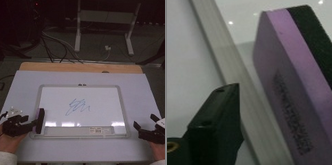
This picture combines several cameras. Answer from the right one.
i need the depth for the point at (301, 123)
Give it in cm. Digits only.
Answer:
12.6
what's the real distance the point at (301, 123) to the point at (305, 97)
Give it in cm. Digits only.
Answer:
2.5
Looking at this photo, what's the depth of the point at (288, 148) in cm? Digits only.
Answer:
14.9
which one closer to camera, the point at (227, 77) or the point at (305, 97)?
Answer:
point at (305, 97)
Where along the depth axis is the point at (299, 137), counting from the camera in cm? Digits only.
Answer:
13.2
